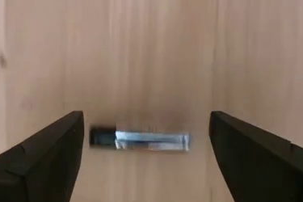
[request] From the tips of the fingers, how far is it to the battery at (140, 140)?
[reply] Approximately 1.4cm
